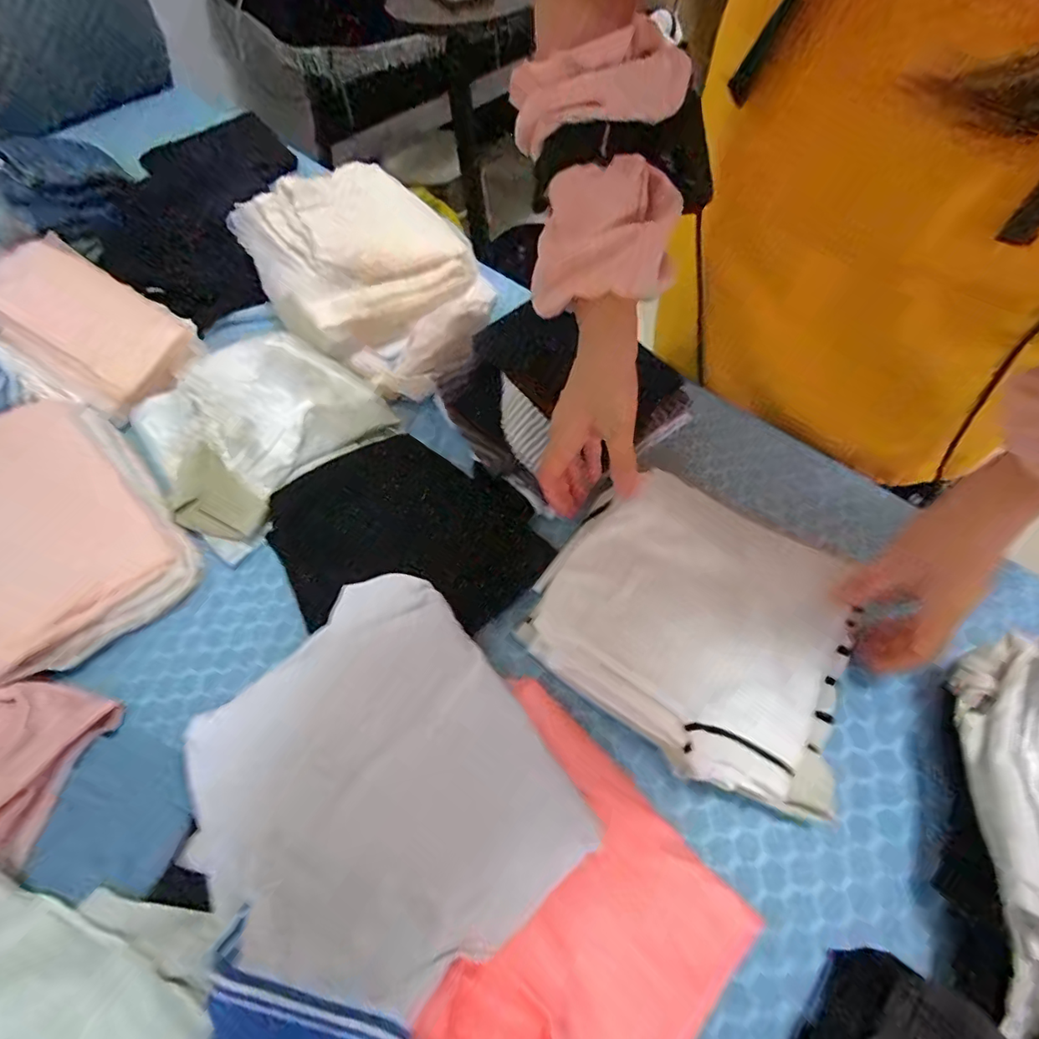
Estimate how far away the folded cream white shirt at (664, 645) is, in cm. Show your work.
Edges: (517, 633), (833, 796)
Actual size ≈ 27.1 cm
Size in pixels = √((833 − 517)² + (796 − 633)²) = 356 px
Focal length ≈ 530 px
Depth = focal length × actual size ÷ size in pixels = 530 × 27.1 ÷ 356 = 40.3 cm
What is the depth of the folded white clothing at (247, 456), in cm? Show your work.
Edges: (172, 517), (354, 373)
Actual size ≈ 24.7 cm
Size in pixels = √((354 − 172)² + (517 − 373)²) = 232 px
Depth = focal length × actual size ÷ size in pixels = 530 × 24.7 ÷ 232 = 56.4 cm
